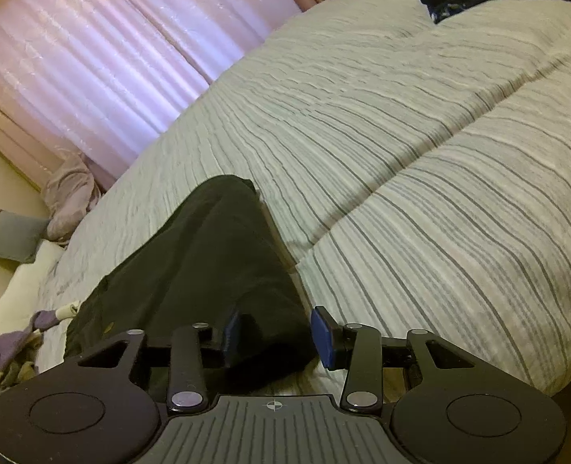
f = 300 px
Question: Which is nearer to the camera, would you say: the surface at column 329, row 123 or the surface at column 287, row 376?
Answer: surface at column 287, row 376

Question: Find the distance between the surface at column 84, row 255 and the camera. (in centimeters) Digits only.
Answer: 87.2

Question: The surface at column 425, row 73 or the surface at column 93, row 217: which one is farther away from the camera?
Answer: surface at column 93, row 217

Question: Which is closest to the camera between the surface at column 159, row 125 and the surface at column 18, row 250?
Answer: surface at column 18, row 250

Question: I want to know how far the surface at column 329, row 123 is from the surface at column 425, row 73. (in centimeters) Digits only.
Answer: 14.1

